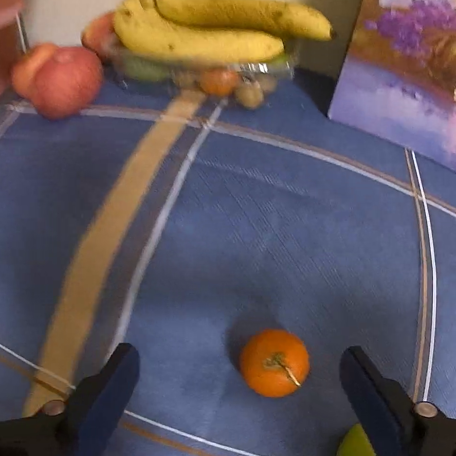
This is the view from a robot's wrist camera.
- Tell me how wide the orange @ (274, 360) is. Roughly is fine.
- I'd put it at 35 millimetres.
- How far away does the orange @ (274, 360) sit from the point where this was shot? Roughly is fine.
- Close to 138 millimetres.
